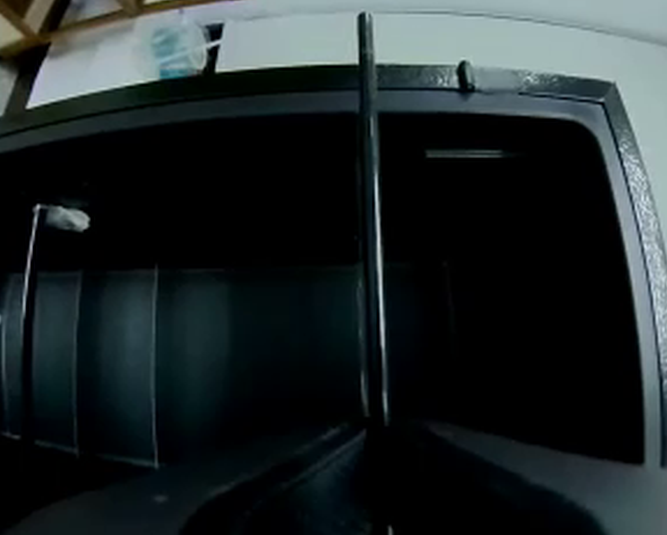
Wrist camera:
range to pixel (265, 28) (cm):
85
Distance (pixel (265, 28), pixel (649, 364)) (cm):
108
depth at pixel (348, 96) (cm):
18
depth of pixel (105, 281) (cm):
48
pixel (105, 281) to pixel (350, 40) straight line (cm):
82
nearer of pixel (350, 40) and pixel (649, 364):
pixel (649, 364)
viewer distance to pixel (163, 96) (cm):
18
